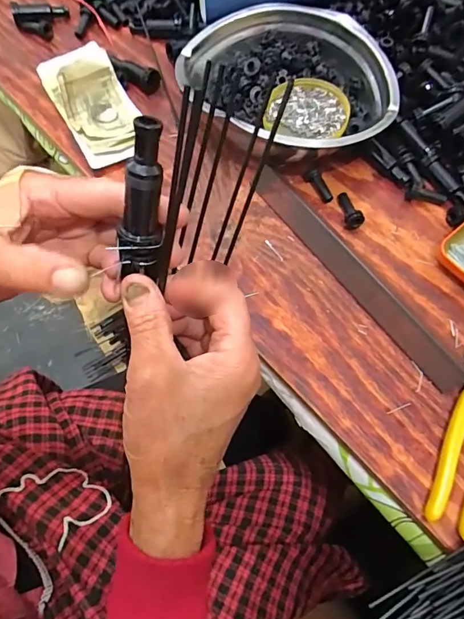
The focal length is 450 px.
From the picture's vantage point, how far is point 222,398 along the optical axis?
22.8 cm

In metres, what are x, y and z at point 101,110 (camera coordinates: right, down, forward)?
(-0.144, -0.220, 0.499)

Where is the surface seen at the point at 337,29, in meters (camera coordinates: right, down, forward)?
(0.113, -0.300, 0.483)

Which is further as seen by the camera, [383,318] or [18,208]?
[383,318]

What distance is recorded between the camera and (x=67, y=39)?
22.23 inches

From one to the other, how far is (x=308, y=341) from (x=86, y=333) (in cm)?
93.3

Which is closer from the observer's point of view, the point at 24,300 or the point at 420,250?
the point at 420,250

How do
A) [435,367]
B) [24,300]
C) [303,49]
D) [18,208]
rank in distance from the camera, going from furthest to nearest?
1. [24,300]
2. [303,49]
3. [435,367]
4. [18,208]

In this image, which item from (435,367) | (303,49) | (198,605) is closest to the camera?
(198,605)

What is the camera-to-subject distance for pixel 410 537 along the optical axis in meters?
0.35

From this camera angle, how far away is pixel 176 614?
20.9 centimetres

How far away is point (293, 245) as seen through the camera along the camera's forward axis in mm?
432

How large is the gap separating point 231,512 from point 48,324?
2.913ft

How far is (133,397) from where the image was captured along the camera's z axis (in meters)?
0.22

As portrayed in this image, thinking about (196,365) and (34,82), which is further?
(34,82)

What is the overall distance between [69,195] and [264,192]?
0.24m

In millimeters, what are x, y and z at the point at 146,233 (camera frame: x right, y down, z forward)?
(-44, -39, 233)

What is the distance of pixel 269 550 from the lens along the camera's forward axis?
1.589 feet

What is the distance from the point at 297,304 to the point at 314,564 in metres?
0.32

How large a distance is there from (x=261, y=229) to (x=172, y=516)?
289 millimetres

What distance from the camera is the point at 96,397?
21.07 inches

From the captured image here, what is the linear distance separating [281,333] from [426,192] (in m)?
0.22

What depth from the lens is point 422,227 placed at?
0.45 meters
